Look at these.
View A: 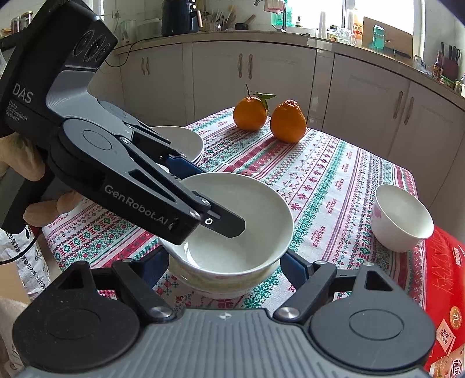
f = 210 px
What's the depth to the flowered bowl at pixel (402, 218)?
About 0.249 m

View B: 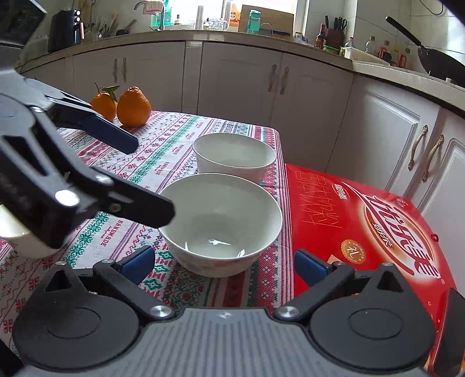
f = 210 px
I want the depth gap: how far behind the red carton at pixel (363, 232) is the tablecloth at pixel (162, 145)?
About 0.115 m

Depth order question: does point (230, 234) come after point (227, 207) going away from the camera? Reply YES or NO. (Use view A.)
NO

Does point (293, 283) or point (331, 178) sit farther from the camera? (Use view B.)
Point (331, 178)

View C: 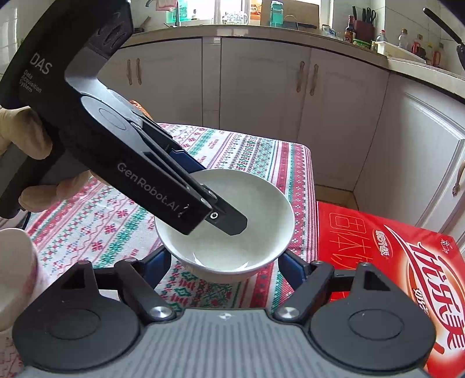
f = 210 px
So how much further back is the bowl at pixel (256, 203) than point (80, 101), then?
About 0.115 m

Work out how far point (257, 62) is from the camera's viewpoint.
About 0.774 m

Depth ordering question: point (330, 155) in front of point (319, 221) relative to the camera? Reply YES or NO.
NO

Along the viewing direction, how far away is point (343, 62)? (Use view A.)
About 0.721 m

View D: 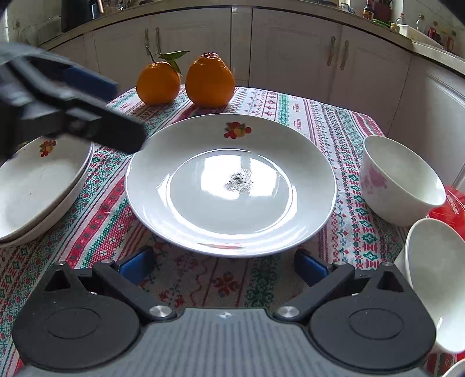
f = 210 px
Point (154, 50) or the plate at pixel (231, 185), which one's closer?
The plate at pixel (231, 185)

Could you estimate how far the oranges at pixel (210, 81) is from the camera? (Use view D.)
About 0.290 m

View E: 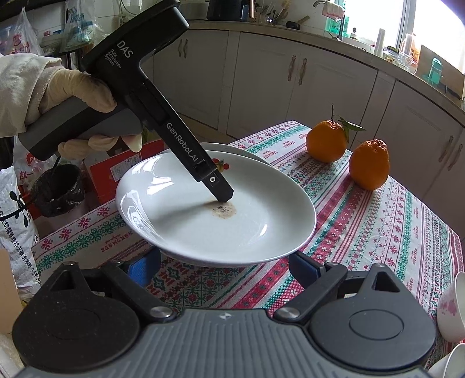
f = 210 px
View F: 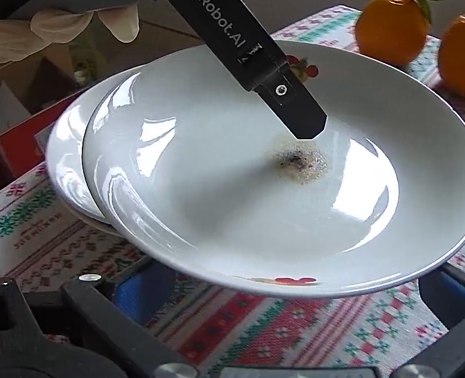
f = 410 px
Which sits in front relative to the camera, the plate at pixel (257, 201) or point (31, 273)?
The plate at pixel (257, 201)

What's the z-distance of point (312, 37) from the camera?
About 0.444 m

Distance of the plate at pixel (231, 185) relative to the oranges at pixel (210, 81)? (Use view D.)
About 0.188 m

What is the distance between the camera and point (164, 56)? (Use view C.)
About 0.826 m

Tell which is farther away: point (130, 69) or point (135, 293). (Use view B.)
Point (130, 69)

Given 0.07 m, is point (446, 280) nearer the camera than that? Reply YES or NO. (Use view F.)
NO

